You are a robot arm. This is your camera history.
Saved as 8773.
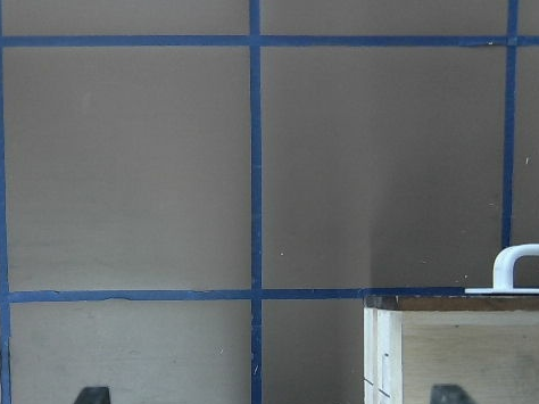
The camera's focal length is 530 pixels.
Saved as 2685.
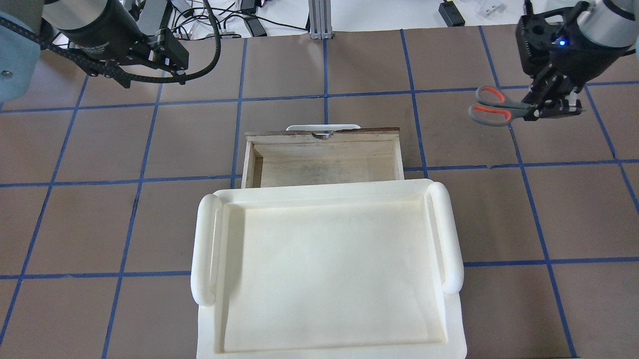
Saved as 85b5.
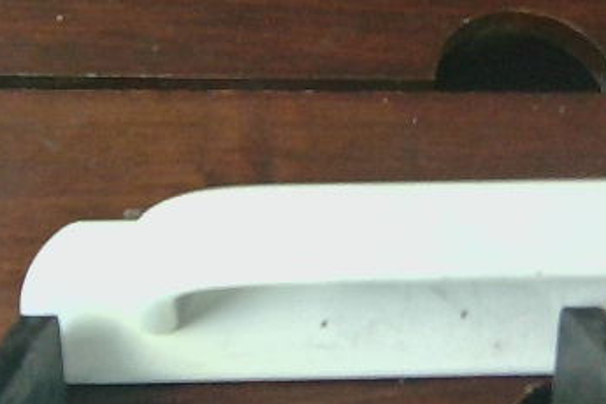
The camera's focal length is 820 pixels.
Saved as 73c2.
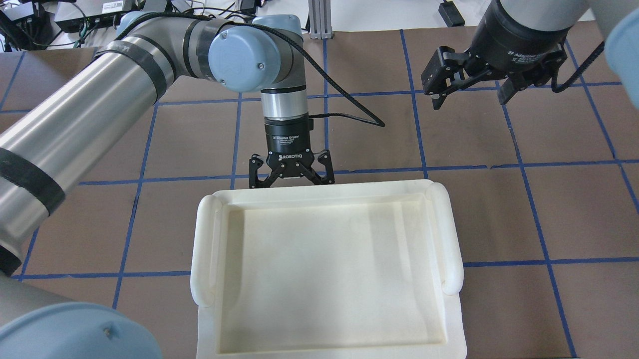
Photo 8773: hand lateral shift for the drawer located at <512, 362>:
right: 19 centimeters
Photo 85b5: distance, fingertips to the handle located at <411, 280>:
4 centimeters
